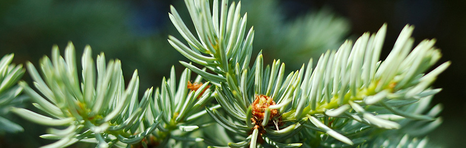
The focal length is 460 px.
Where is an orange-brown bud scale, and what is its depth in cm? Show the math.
Pixel: (261, 112)
Edge pixels: (256, 95), (277, 128)
Apparent size = sqrt((277 - 256)^2 + (128 - 95)^2) = 39 px
True size: about 1.1 cm
Depth = focal length * true size / apparent size = 460 * 1.1 / 39 = 13.0 cm
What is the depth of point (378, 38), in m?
0.113
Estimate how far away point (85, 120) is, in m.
0.116
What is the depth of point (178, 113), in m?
0.142
